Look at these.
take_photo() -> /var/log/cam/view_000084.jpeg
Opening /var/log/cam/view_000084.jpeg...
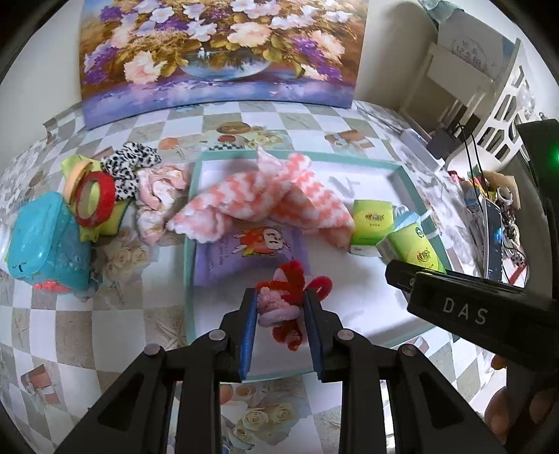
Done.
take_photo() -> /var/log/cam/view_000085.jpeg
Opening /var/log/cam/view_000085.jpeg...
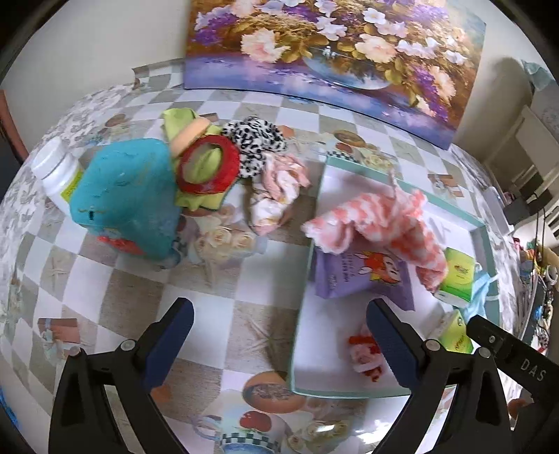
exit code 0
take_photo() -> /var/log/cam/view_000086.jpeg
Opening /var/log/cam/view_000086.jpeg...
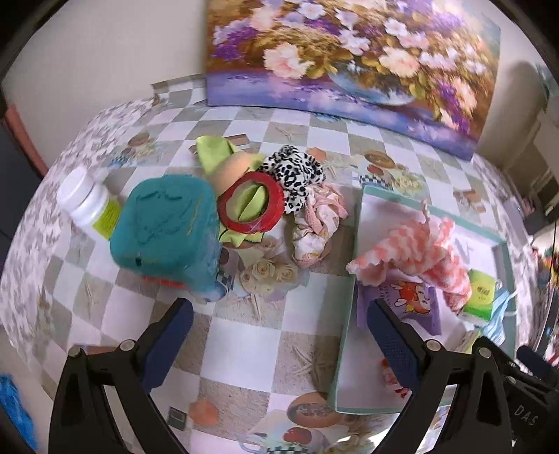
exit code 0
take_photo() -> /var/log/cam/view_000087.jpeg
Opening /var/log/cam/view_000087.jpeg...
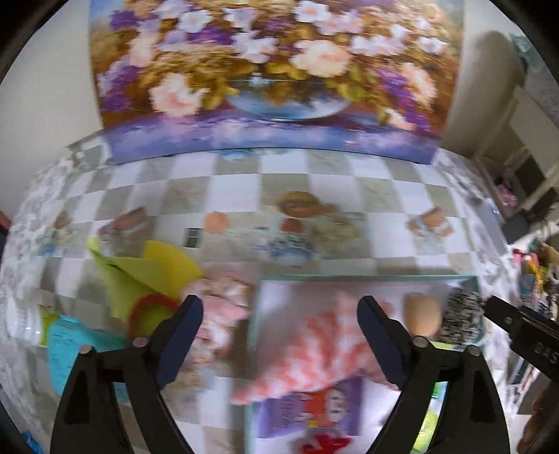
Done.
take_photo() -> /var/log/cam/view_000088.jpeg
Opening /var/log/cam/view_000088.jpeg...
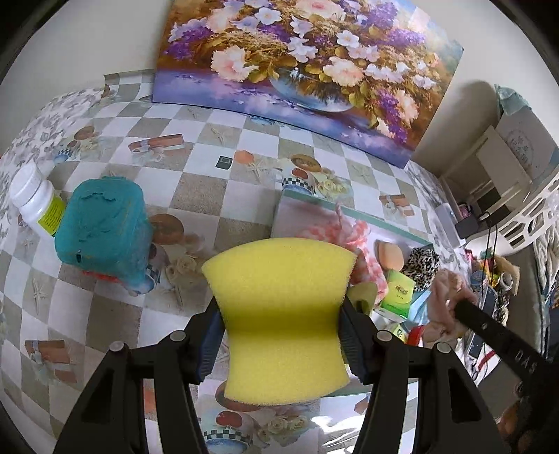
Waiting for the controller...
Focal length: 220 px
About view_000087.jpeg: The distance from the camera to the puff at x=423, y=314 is 8 inches.
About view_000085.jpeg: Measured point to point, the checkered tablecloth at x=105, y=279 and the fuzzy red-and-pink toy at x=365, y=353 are 10 inches apart.
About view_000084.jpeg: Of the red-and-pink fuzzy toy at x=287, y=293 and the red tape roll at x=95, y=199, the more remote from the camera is the red tape roll.
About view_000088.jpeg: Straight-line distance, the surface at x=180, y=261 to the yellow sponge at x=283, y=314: 6 inches.
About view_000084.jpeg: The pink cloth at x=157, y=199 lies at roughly 8 inches from the camera.
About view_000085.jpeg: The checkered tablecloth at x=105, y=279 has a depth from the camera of 6 inches.
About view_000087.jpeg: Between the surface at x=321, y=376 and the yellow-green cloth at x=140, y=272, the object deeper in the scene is the yellow-green cloth at x=140, y=272.
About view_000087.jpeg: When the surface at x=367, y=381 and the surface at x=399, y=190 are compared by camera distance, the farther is the surface at x=399, y=190.
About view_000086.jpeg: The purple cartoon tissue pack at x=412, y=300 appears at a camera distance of 6 inches.
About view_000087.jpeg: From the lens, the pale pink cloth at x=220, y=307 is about 7 inches away.
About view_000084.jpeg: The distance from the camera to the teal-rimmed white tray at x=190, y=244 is 7 inches.
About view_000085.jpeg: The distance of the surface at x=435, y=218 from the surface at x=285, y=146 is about 9 inches.
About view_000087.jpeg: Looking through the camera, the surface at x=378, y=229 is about 10 inches away.
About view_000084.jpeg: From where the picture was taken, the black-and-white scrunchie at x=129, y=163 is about 6 inches away.
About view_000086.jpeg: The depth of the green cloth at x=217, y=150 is 8 inches.
